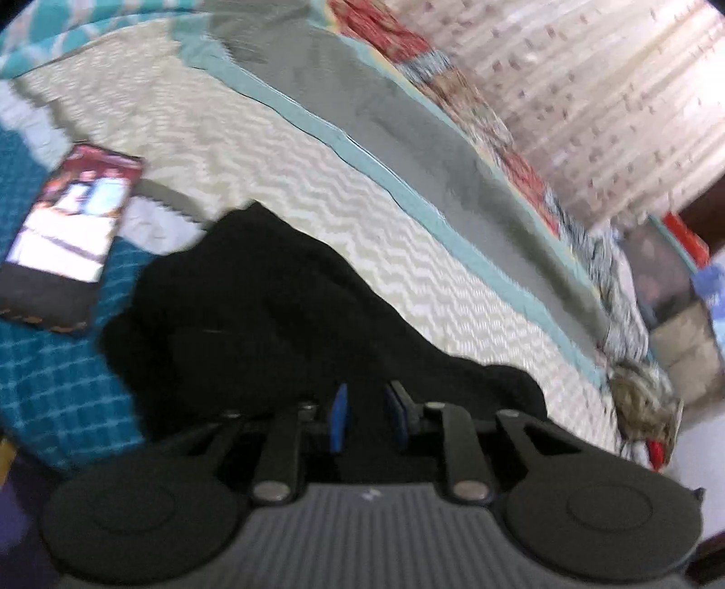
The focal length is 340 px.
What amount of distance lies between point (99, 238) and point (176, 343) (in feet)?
0.32

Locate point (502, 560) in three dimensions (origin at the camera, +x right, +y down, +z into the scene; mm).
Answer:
(21, 39, 39)

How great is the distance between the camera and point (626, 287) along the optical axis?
1037 mm

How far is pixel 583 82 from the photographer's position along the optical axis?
3.061 feet

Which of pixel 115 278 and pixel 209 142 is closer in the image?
pixel 115 278

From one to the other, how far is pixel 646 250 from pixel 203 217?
66.77 inches

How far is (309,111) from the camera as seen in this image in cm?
46.1

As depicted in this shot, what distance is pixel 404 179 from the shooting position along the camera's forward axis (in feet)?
1.74

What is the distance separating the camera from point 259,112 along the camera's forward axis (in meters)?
0.36

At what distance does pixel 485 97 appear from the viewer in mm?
1106

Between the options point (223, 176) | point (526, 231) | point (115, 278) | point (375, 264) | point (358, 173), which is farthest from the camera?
point (526, 231)

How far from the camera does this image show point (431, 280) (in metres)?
0.40

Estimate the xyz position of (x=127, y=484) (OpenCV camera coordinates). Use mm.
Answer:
(-52, 37, 51)

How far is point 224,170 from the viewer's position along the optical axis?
25.7 cm

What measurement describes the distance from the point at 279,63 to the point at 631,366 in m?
1.10

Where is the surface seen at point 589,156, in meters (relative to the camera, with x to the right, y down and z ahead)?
(0.986, -0.699, 1.172)

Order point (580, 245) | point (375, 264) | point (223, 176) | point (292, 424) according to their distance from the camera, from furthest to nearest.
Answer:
point (580, 245), point (375, 264), point (223, 176), point (292, 424)

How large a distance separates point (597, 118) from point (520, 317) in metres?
1.20

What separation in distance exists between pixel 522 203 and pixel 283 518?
31.02 inches

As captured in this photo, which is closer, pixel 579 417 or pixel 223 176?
pixel 223 176

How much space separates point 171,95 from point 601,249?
149.7 centimetres

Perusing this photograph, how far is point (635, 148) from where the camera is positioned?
1.06m

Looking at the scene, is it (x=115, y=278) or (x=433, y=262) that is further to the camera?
(x=433, y=262)
